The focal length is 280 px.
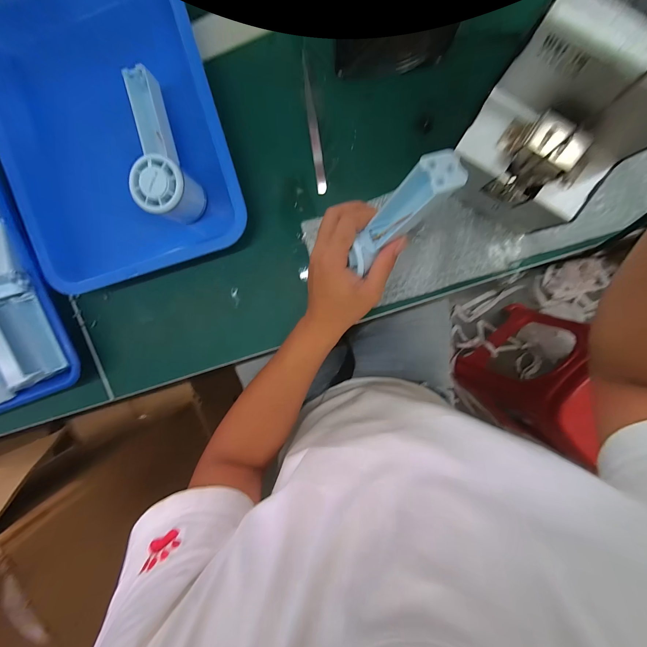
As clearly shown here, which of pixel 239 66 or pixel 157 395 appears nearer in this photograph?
pixel 239 66

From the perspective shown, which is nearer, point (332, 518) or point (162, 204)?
point (332, 518)

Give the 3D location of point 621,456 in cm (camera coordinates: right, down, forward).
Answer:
(21.7, 9.7, 20.4)

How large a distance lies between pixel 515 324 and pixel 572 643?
947mm

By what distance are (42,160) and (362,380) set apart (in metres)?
0.517

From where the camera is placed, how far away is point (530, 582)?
15.6 cm

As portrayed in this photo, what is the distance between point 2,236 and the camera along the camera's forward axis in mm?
350

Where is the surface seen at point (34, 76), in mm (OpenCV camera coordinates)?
(-343, -293, 333)

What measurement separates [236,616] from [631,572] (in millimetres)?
221

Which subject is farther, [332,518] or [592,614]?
[332,518]

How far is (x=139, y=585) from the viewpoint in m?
0.216

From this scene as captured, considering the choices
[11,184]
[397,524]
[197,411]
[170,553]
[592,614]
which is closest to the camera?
[592,614]

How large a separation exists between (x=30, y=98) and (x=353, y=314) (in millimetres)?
462

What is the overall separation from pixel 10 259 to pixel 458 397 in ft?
3.983

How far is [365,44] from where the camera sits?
29.2 centimetres

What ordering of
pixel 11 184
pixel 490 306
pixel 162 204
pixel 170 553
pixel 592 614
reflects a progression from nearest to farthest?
1. pixel 592 614
2. pixel 170 553
3. pixel 162 204
4. pixel 11 184
5. pixel 490 306

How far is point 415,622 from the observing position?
14.7 centimetres

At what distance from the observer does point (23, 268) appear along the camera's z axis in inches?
13.34

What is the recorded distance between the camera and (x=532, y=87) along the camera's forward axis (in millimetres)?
238

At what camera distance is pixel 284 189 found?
337 mm

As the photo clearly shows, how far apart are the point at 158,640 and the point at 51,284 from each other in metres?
0.372

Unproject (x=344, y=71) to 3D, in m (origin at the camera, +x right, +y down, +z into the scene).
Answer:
(0.023, -0.275, 0.306)

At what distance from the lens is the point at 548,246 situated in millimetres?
320
